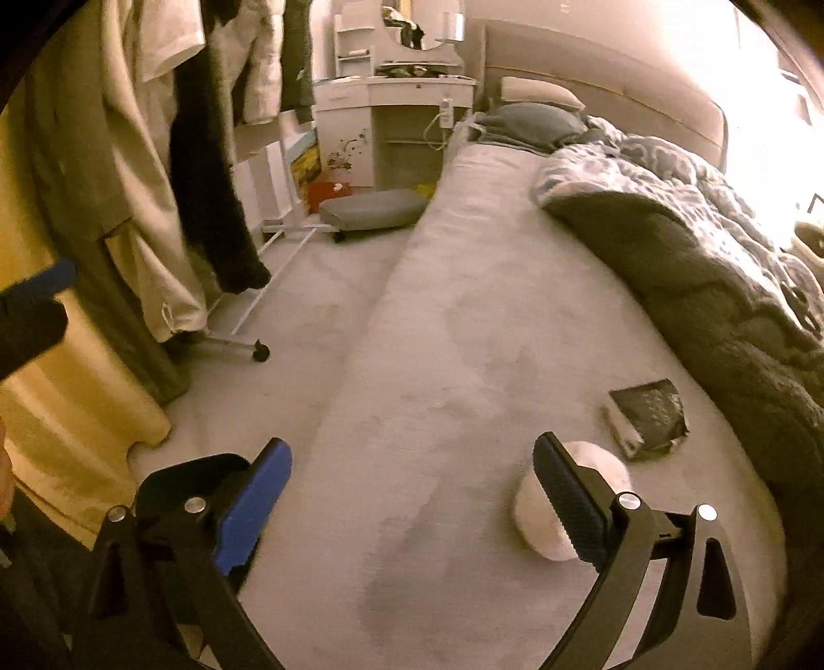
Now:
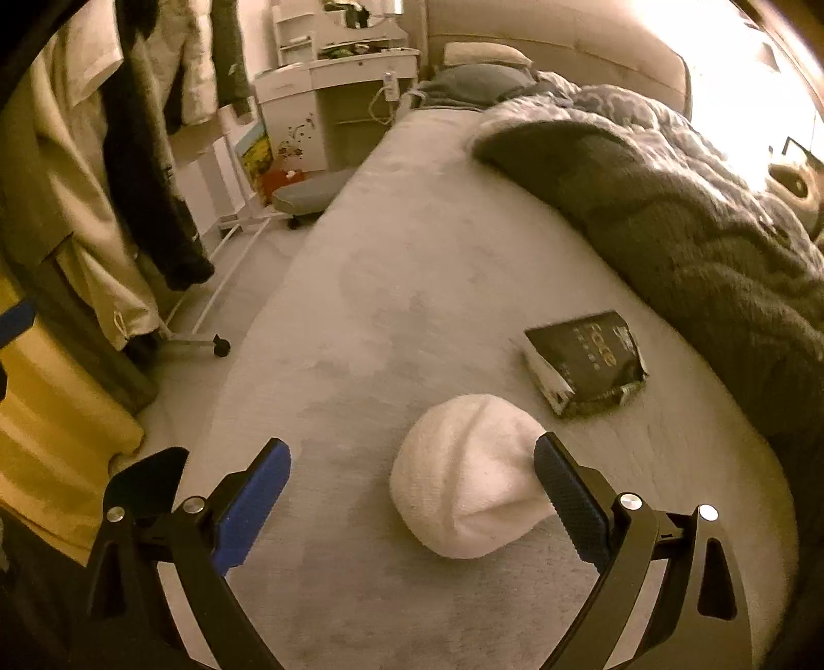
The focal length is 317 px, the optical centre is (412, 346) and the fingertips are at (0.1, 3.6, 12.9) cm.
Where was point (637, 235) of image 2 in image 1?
[689, 314]
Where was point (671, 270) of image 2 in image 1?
[711, 347]
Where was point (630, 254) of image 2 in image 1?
[682, 329]
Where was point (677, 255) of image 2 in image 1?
[717, 334]
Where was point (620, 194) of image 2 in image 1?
[680, 276]
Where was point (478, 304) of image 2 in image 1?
[567, 362]
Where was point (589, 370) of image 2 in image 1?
[653, 426]
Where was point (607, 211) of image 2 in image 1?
[668, 290]
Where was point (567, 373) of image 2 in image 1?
[639, 428]
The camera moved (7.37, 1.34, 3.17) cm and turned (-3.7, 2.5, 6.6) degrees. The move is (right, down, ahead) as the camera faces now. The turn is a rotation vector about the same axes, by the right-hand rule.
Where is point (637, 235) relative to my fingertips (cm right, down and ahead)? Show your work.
Match in image 1: (689, 314)
Lens distortion: too large to triangulate
Depth ≈ 19.8 cm
Right of the camera ≈ 18.4 cm
Down from the camera ≈ -9.1 cm
From the fingertips = (right, down, depth) − fingertips = (18.4, -9.1, 19.8) − (0.1, 3.6, 12.9) = (18.3, -12.7, 6.9) cm
Between the fingers? no
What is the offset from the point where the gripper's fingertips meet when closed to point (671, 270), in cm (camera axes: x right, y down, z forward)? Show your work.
Match in image 1: (711, 347)
Lens distortion: too large to triangulate
Depth ≈ 17.6 cm
Right of the camera ≈ 19.8 cm
Down from the camera ≈ -5.8 cm
From the fingertips = (right, down, depth) − fingertips = (19.8, -5.8, 17.6) − (0.1, 3.6, 12.9) = (19.7, -9.4, 4.7) cm
Between the fingers? no
